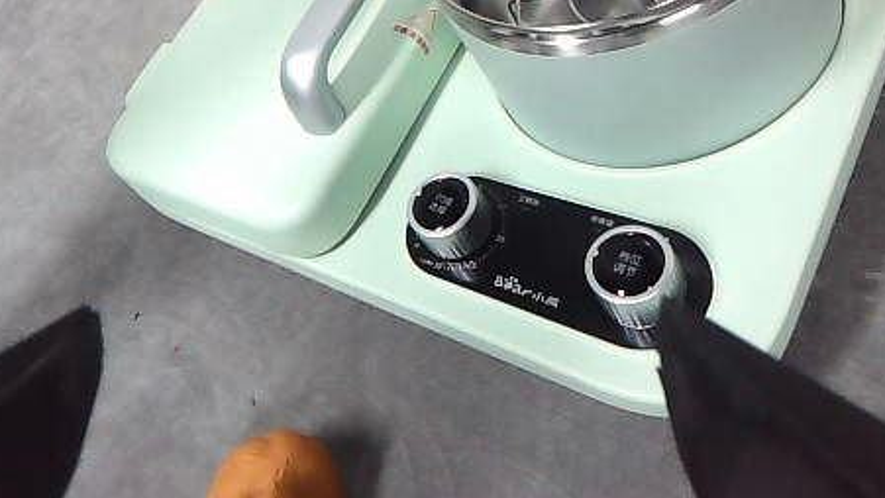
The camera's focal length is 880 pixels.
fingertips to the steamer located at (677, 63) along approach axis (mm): 196
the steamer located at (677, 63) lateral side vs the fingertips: right
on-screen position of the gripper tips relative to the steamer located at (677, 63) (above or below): below
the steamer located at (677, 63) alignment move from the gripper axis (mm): right: 105; down: 23
